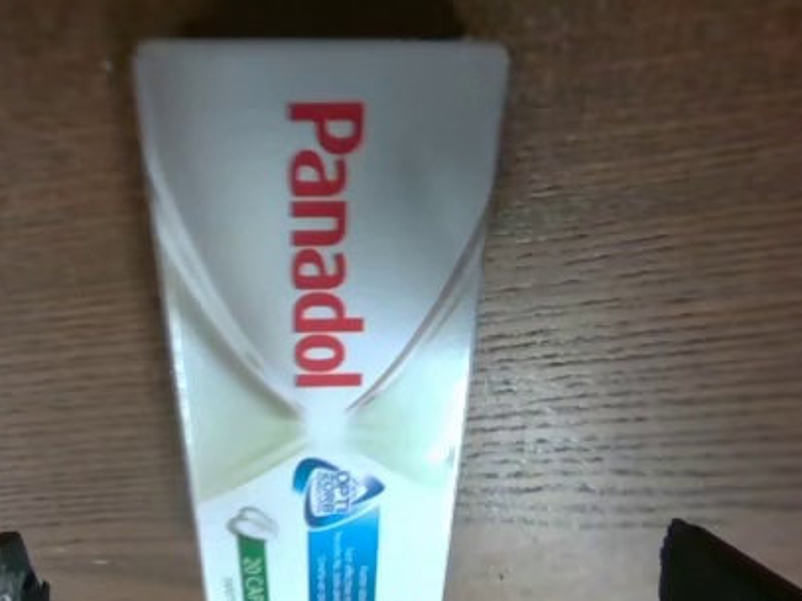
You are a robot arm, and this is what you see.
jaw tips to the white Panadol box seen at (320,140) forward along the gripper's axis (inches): 0.9
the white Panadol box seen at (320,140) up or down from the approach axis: up
